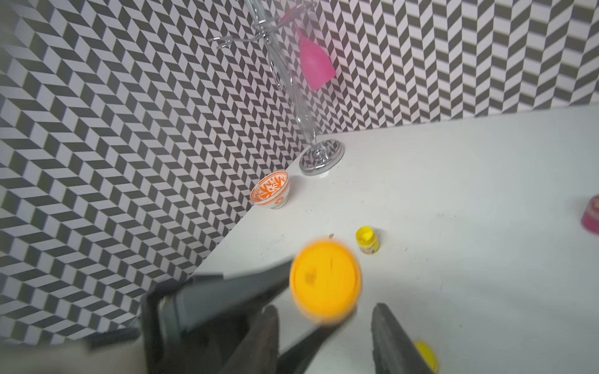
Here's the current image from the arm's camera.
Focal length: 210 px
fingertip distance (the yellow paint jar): 24.8 cm
